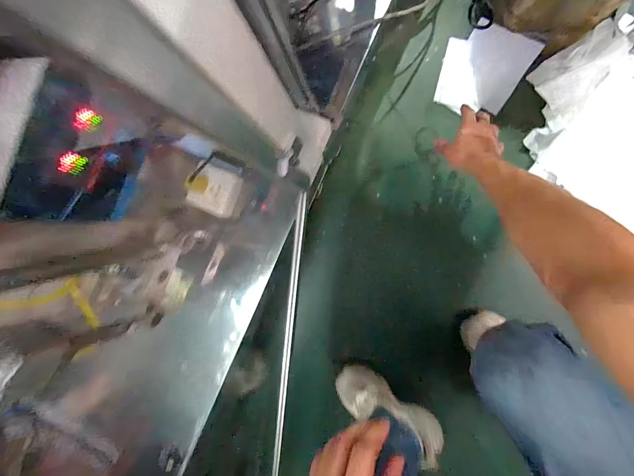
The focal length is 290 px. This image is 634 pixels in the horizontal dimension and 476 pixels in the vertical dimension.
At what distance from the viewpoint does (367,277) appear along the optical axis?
31.66 inches

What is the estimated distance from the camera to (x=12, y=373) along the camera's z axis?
0.950 feet

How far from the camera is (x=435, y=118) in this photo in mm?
726

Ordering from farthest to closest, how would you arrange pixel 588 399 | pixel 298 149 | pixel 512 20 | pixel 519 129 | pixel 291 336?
pixel 519 129 > pixel 512 20 > pixel 291 336 > pixel 298 149 > pixel 588 399

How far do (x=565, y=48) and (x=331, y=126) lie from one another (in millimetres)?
539

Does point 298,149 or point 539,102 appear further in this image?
point 539,102

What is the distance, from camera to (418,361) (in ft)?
2.468

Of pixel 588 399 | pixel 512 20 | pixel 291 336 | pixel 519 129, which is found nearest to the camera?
pixel 588 399

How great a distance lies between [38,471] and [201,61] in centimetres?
84.4

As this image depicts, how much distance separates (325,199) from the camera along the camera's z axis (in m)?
0.786

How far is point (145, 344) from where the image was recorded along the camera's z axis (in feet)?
2.928

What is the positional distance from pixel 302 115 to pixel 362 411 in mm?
672

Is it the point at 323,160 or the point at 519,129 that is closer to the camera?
the point at 323,160

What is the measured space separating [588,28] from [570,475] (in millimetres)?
762

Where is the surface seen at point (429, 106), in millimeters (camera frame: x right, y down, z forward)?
(285, -331, 729)

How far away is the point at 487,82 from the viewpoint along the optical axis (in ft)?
2.260

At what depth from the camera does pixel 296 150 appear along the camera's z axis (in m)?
0.409

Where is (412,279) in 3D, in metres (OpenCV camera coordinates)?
(0.257, 0.112, 0.775)

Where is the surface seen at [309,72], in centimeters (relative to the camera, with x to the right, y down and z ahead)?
(-1.6, -35.1, 61.3)

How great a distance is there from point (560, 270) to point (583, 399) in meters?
0.137

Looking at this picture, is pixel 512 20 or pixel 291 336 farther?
pixel 512 20

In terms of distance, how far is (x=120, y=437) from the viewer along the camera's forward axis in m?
0.682

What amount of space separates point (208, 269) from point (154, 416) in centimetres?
37.9
